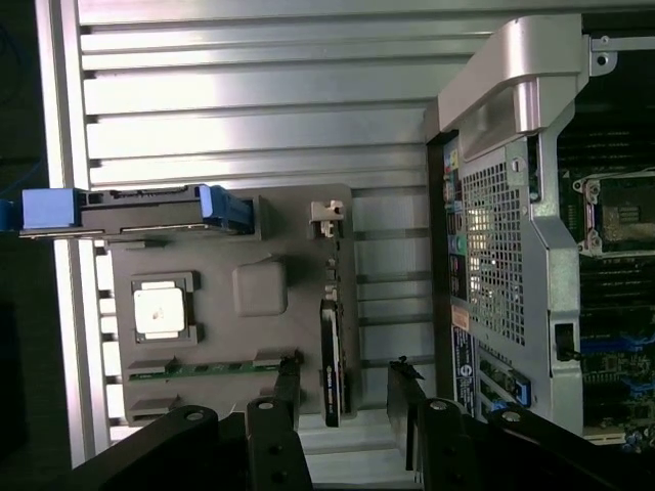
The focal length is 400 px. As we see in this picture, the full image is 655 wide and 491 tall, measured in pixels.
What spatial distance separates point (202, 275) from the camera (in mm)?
362

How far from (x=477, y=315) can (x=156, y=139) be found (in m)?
0.31

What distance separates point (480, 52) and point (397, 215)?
6.43 inches

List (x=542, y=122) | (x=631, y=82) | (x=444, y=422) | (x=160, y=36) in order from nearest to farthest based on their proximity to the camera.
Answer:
(x=444, y=422) → (x=542, y=122) → (x=631, y=82) → (x=160, y=36)

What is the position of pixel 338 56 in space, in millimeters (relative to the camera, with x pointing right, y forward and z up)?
(11, 367, 177)

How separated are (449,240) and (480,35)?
193 mm

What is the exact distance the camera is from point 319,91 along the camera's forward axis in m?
0.37

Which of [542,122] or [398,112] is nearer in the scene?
[542,122]

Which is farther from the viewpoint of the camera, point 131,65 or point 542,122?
point 131,65

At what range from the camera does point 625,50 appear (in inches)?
8.13

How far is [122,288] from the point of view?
0.36 meters

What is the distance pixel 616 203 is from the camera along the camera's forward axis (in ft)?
1.17

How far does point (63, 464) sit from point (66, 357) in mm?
1160

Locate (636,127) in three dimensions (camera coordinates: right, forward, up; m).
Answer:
(0.274, 0.353, 0.109)

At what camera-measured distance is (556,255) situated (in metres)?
0.20

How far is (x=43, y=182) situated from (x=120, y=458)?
1422 mm

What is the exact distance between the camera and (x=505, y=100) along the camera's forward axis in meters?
0.24

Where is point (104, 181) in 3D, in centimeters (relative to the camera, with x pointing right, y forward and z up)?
(-20.2, 36.5, 6.3)

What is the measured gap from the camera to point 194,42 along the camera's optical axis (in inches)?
14.29

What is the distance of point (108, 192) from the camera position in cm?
21.1

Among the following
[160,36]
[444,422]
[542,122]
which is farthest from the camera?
[160,36]

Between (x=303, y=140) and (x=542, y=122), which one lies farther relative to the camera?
(x=303, y=140)

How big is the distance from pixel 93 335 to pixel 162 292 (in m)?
0.09
